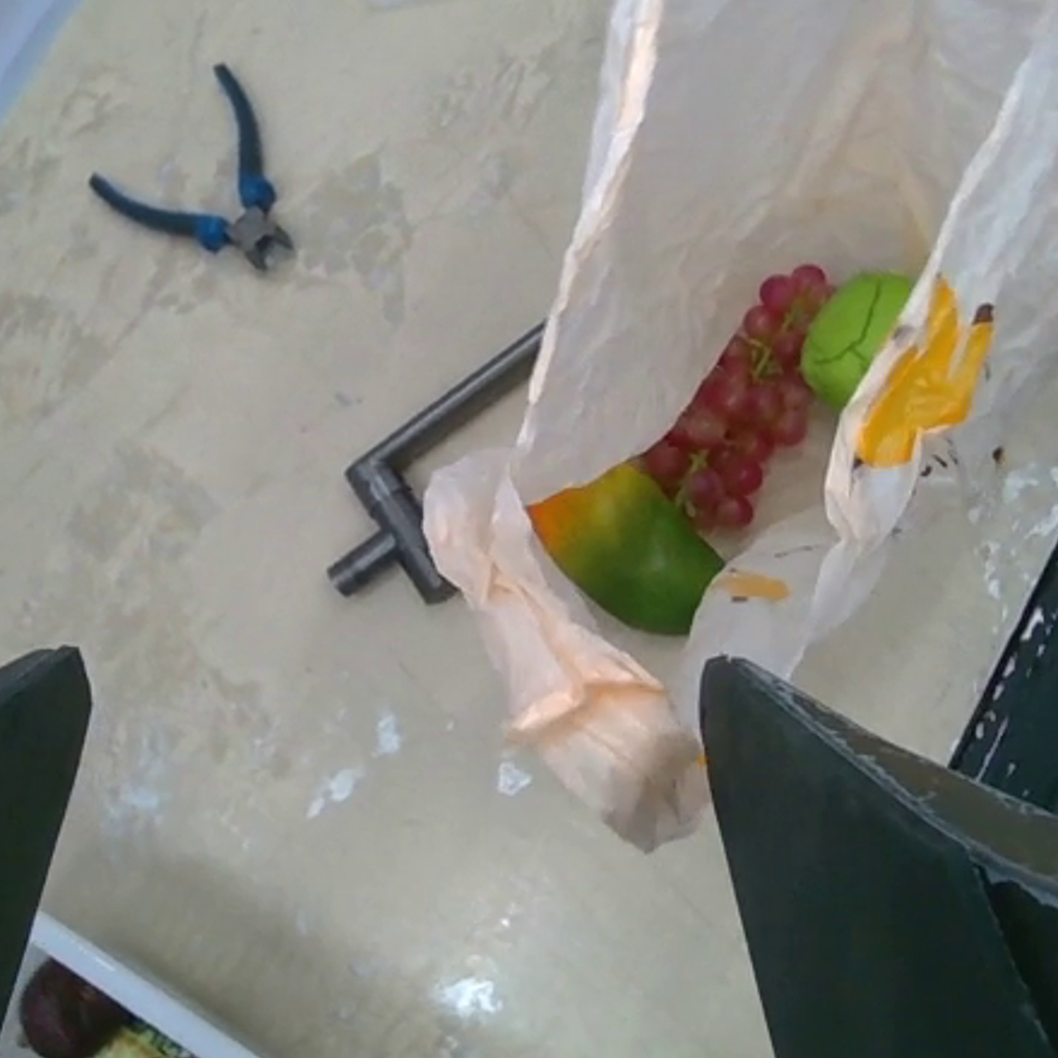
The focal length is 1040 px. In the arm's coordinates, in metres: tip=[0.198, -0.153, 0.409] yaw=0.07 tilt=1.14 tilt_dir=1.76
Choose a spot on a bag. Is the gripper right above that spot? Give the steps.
Bag: pixel (883, 97)
Spot straight below the gripper: (613, 769)
Offset right in the image ≈ 0.127 m
Offset up in the image ≈ 0.239 m
Image right, in the arm's axes = (cos(yaw), sin(yaw)) = (cos(0.07), sin(0.07)) = (0.998, 0.070)
Image up, in the arm's axes = (-sin(yaw), cos(yaw)) = (-0.070, 0.998)
Move = offset right × image right + offset up × image up = 0.127 × (0.998, 0.070) + 0.239 × (-0.070, 0.998) = (0.110, 0.247) m
Target = tip + move = (0.198, -0.153) + (0.110, 0.247) = (0.308, 0.094) m
Distance to move = √(0.110² + 0.247²) = 0.270 m
Lined up (within 0.02 m)? 0.270 ≥ 0.02, so no
